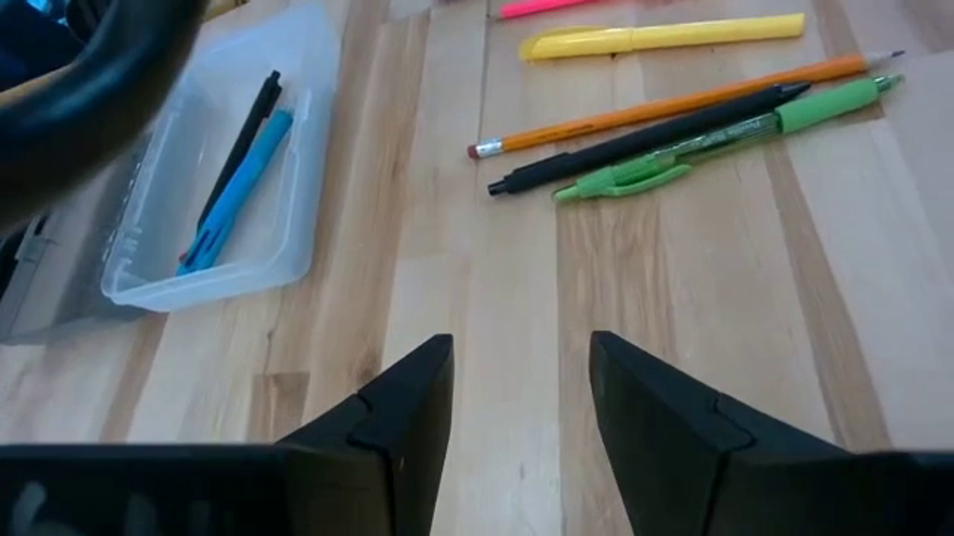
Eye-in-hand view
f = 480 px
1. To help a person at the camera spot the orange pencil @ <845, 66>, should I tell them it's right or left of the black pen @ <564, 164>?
right
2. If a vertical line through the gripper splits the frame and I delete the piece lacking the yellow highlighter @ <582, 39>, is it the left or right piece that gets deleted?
left
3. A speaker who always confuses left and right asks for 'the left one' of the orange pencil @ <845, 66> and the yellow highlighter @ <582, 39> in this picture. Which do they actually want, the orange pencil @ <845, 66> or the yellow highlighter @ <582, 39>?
the orange pencil
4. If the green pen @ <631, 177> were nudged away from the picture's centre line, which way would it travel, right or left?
right
